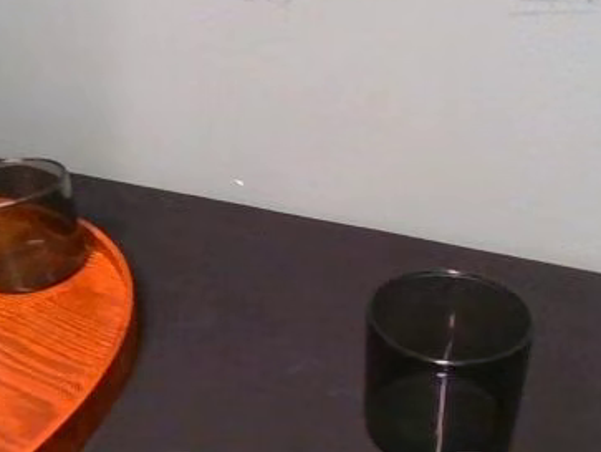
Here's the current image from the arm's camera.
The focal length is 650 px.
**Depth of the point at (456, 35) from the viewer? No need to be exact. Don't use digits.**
Thirty-nine centimetres.

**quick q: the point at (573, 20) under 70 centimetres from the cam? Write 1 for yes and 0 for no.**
1

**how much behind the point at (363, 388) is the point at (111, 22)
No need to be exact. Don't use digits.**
Nineteen centimetres.

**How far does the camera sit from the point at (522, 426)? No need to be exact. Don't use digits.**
Twenty-eight centimetres.

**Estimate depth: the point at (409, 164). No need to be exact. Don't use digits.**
Forty-three centimetres.

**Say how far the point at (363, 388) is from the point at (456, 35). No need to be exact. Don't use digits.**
Twenty-one centimetres.

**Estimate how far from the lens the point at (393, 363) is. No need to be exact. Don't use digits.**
Twenty-five centimetres.

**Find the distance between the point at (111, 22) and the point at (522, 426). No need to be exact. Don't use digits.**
Forty centimetres.

